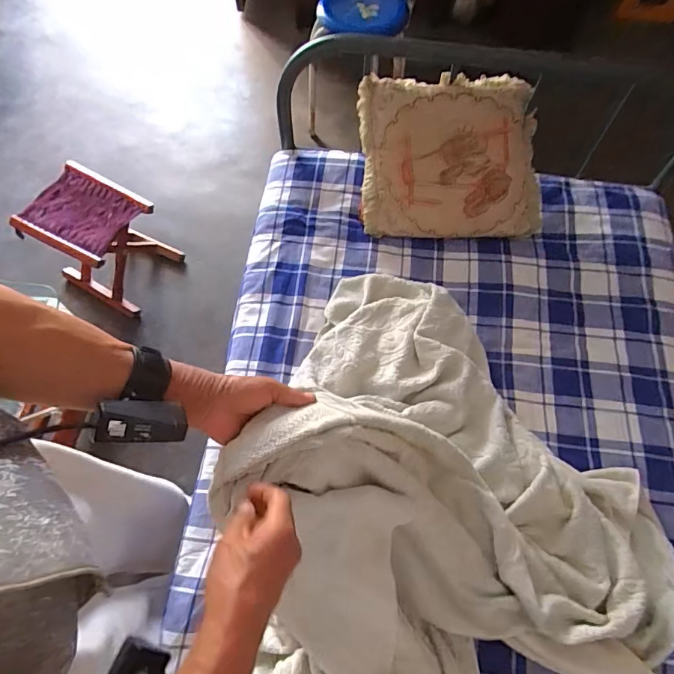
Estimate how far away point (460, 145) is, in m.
0.903
